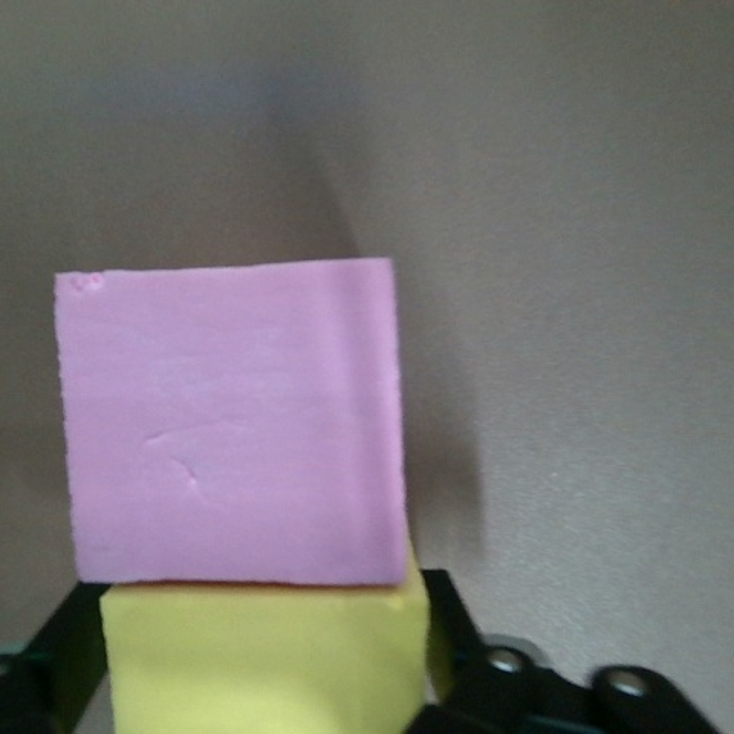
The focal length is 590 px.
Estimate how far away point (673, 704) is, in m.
0.09
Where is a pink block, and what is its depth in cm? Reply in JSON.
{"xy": [230, 425], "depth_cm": 11.0}
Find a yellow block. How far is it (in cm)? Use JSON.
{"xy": [265, 656], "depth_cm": 11.2}
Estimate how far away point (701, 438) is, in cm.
15.5
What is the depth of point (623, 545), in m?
0.16
